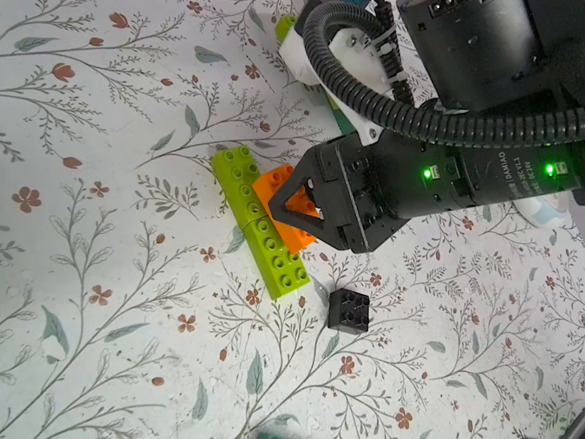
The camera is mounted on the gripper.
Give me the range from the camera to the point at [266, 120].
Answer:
approximately 41.8cm
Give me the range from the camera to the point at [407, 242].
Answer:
approximately 45.2cm
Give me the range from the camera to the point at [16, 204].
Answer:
approximately 29.7cm
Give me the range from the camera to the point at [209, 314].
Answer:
approximately 32.8cm
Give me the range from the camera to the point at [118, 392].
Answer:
approximately 28.3cm
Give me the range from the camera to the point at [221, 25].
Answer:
approximately 43.6cm
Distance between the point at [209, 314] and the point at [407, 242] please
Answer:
approximately 23.4cm
